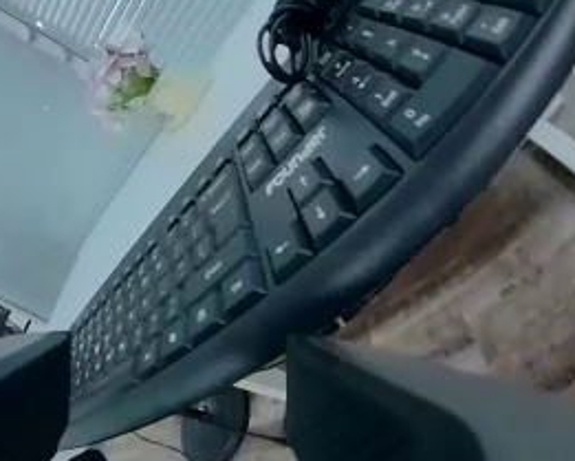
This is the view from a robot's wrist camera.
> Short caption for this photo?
Black keyboard above a wooden floor
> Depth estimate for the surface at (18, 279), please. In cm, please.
It's about 95.8 centimetres away.
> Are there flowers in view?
Yes, there are pale pink flowers at the upper left.
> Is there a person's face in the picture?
No, no face can be seen.
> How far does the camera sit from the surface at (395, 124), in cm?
Its depth is about 10.1 centimetres.
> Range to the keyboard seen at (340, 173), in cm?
10.8 centimetres, roughly.
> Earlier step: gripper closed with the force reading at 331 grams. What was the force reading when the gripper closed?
331 grams
